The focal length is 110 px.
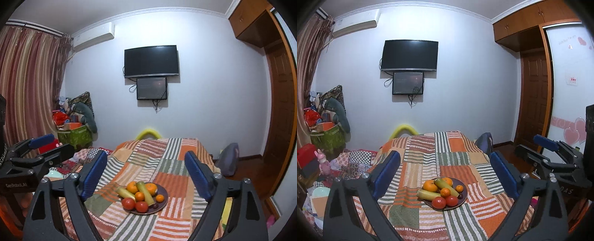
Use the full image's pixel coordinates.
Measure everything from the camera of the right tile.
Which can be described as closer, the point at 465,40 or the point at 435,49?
the point at 435,49

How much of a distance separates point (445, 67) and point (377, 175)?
62.56 inches

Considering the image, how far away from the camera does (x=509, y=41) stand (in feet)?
4.619

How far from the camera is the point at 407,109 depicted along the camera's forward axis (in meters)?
1.440

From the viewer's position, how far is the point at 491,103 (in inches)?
71.62

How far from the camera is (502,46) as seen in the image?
5.399ft

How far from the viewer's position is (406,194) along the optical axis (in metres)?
0.376

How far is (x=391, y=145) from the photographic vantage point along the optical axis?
69.2cm

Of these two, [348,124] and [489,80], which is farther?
[489,80]

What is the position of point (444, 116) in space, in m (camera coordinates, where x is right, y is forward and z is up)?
(-0.024, 1.620, 0.038)

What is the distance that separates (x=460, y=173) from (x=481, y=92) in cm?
145.3

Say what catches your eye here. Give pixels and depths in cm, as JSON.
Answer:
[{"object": "fruits", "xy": [443, 193], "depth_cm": 35.2}, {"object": "plate", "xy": [464, 195], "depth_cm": 38.9}]

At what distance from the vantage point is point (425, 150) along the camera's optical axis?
2.351 feet

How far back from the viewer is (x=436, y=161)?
2.109 ft

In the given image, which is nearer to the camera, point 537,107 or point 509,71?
point 537,107

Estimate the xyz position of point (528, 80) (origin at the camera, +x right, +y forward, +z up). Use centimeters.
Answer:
(157.6, 166.5, 74.9)

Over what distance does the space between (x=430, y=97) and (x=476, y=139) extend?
104.0 cm

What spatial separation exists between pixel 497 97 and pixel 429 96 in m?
1.196
